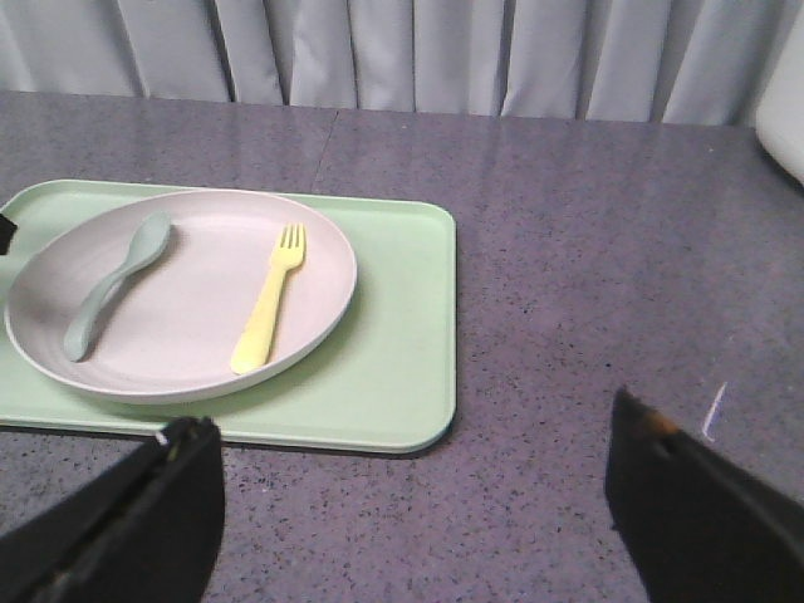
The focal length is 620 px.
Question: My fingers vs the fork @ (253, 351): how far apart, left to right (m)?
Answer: From here, 0.098 meters left.

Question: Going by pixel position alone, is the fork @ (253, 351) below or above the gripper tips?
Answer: The fork @ (253, 351) appears above the gripper tips in the photo.

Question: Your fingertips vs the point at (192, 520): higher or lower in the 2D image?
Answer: The fingertips are higher in the 2D image.

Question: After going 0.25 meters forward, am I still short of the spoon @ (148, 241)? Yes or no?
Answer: yes

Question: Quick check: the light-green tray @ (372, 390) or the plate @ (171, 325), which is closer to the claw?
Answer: Closer one's the light-green tray.

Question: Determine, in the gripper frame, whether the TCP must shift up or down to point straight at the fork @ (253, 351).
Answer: For pointing at the fork @ (253, 351), the required vertical shift in the gripper's frame is down.

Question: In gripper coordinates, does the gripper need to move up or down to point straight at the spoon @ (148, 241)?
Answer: In the gripper frame, pointing straight at the spoon @ (148, 241) requires the gripper to move down.

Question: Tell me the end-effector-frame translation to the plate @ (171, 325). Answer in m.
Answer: Go 0.159 meters left, 0.102 meters down and 0.287 meters forward.

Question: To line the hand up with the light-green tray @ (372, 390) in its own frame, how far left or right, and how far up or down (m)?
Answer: You'd move 0.021 meters left and 0.123 meters down.

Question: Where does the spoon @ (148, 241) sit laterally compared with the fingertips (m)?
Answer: It comes to 0.201 meters left.

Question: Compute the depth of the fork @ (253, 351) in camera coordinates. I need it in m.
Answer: Roughly 0.396 meters from the viewpoint.

